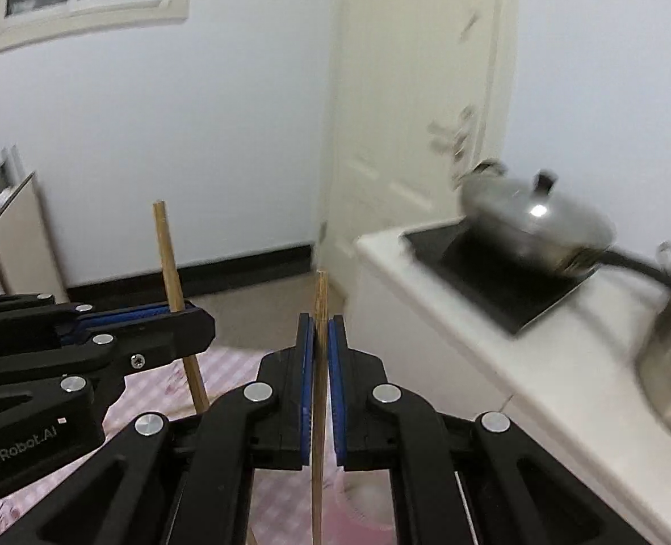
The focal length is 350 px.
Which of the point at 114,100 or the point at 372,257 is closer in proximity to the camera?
the point at 372,257

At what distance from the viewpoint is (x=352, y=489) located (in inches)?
13.05

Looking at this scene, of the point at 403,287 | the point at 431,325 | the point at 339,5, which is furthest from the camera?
the point at 339,5

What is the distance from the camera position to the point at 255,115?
141.6 cm

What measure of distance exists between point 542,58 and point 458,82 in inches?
11.51

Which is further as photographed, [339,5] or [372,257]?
[339,5]

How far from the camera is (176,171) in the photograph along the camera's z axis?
1.38m

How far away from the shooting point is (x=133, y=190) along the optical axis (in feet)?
4.34

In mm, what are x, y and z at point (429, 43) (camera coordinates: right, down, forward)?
(313, -721, 919)

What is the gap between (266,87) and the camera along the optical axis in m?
1.36

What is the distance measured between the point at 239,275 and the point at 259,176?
54.3 cm

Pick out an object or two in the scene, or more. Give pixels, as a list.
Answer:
- pale pink holder (365, 509)

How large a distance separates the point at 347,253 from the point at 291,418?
1.60 metres

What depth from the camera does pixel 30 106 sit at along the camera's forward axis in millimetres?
888

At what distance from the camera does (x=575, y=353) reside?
0.44 meters

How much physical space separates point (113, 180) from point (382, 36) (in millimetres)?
1254

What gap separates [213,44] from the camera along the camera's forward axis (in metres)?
1.16

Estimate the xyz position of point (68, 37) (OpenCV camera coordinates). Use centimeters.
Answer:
(-104.3, -89.4, 83.5)
